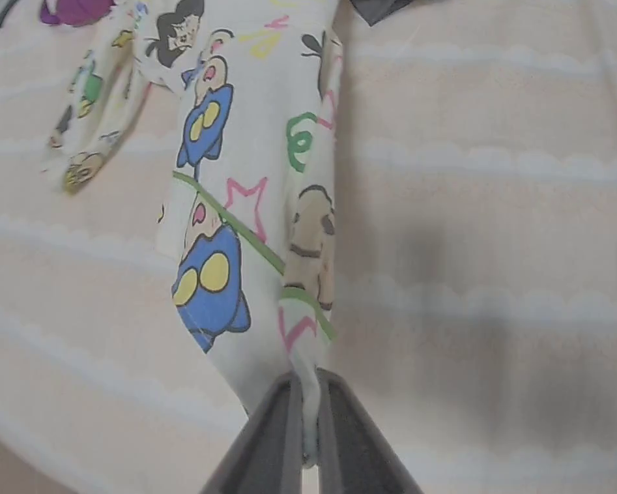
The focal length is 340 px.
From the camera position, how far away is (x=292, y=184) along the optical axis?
0.098m

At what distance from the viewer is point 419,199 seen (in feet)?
0.555

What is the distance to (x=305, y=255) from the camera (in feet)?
0.299

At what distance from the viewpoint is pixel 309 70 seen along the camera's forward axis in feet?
0.368

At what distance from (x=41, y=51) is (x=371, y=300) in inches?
17.38

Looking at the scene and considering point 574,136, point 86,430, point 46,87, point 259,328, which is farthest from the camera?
point 46,87

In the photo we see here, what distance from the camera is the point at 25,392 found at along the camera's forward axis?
0.641 ft

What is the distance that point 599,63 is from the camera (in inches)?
6.25

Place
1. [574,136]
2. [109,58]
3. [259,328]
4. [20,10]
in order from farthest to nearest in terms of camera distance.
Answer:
1. [20,10]
2. [109,58]
3. [574,136]
4. [259,328]

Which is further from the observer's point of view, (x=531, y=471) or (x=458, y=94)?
(x=458, y=94)

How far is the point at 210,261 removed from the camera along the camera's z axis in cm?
10.1

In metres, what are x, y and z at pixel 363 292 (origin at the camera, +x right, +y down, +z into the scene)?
(0.027, 0.022, 0.165)

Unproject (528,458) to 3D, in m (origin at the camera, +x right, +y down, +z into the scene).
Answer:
(0.104, 0.103, 0.132)

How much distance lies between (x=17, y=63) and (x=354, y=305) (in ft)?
1.587

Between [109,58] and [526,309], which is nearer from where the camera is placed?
[526,309]

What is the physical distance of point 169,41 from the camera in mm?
187

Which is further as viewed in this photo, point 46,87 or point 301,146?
point 46,87

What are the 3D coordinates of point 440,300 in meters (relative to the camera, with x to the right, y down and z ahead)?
(0.063, 0.027, 0.157)

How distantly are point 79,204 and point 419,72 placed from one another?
0.252m

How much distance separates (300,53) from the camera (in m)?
0.114

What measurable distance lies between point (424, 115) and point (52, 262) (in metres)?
0.272

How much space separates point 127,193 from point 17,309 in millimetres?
135

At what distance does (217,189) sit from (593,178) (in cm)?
19.3
